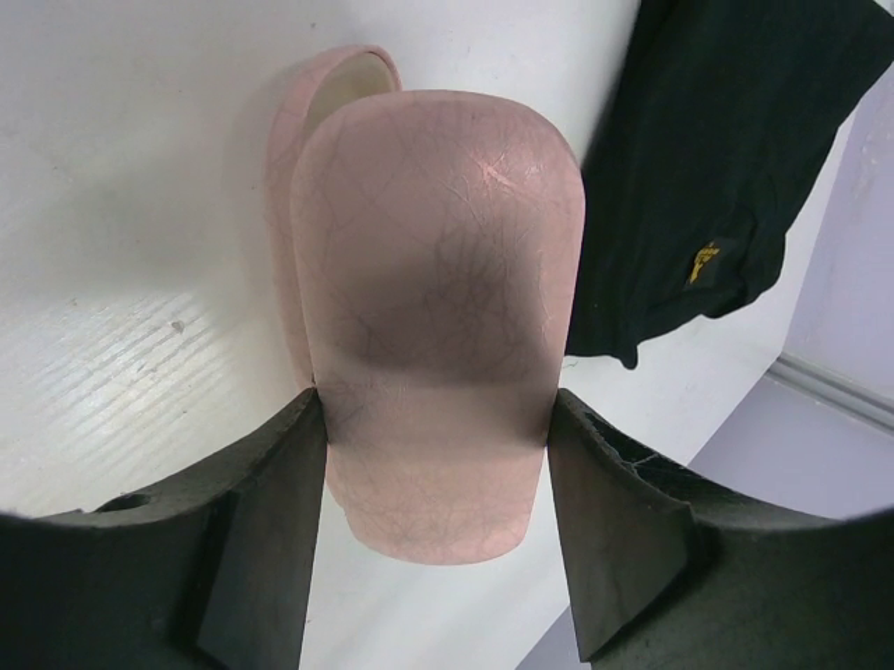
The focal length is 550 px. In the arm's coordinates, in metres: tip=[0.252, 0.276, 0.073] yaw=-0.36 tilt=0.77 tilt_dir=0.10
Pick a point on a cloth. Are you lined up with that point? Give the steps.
Cloth: at (736, 91)
Spot straight below the gripper: (440, 398)
Error right in the picture: about 0.225 m
Error up in the picture: about 0.053 m
Picture right, in the arm's axes = (cos(yaw), sin(yaw)) = (cos(-0.36), sin(-0.36)) = (0.936, -0.352)
Picture up, in the arm's axes = (-sin(yaw), cos(yaw)) = (0.352, 0.936)
Move = error right * picture right + error up * picture up = 0.225 * (0.936, -0.352) + 0.053 * (0.352, 0.936) = (0.229, -0.030) m
Target = tip + move = (0.252, 0.276) + (0.229, -0.030) = (0.481, 0.246) m
Distance to move = sqrt(0.229^2 + (-0.030)^2) = 0.231 m
Lined up (within 0.02 m)? 0.231 >= 0.02, so no
